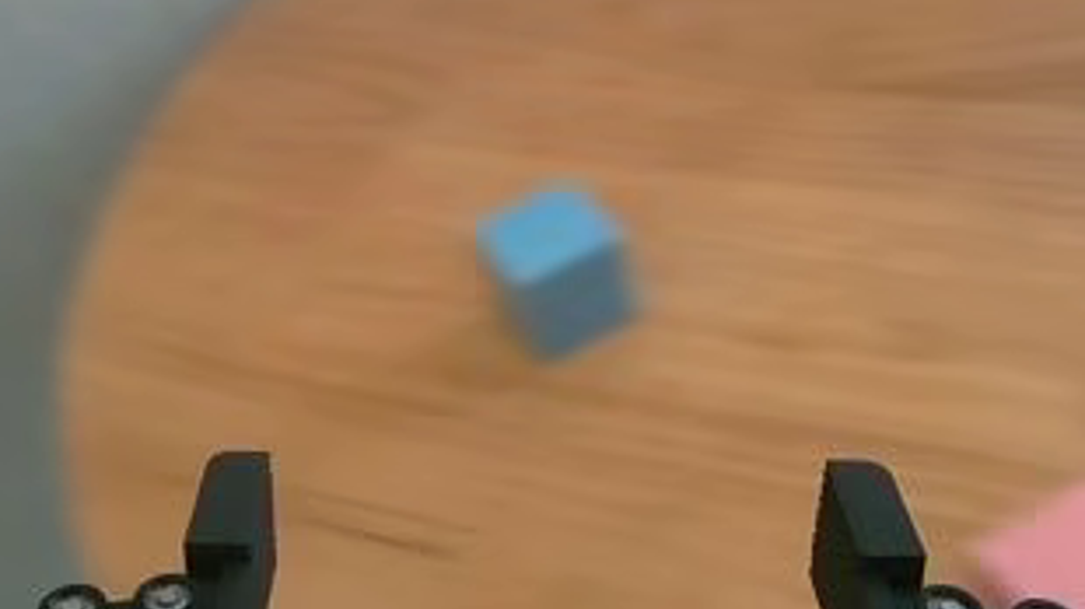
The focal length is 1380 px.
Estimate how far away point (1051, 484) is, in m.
0.300
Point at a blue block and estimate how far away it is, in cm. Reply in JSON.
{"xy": [558, 260], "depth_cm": 35.1}
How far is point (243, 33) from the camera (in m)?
0.548
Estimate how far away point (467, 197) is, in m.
0.431
